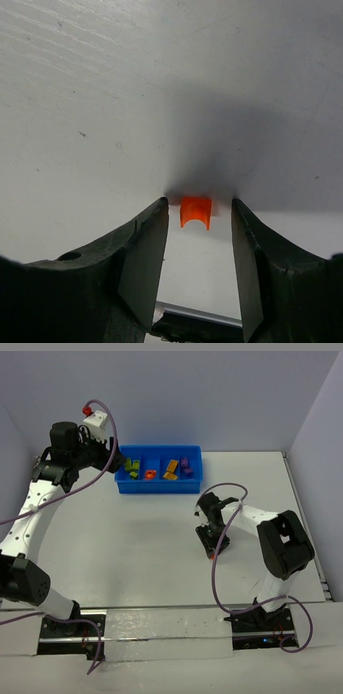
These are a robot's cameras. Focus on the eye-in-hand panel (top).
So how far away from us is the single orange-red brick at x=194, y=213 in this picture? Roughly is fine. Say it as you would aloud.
six inches
